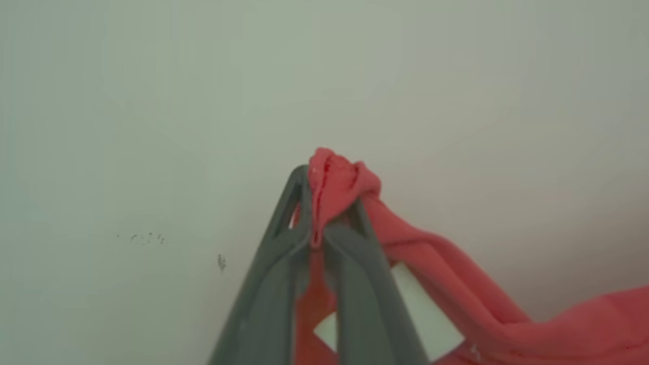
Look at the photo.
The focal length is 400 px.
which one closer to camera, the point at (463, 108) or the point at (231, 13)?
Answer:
the point at (231, 13)
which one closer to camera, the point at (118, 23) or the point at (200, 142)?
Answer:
the point at (118, 23)
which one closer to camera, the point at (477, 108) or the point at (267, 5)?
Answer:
the point at (267, 5)
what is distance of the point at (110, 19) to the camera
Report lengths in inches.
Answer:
5.5 inches
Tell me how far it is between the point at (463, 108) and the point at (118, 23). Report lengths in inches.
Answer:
6.8 inches
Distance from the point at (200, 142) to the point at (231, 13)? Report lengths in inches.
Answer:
2.2 inches
